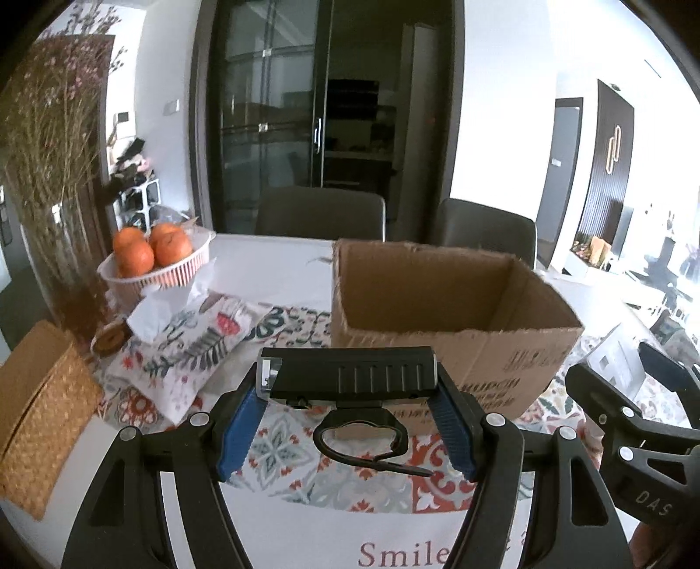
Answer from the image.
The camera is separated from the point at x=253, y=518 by 167 mm.
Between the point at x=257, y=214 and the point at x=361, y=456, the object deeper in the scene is the point at x=257, y=214.
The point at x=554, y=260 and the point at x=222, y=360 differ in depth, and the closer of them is the point at x=222, y=360.
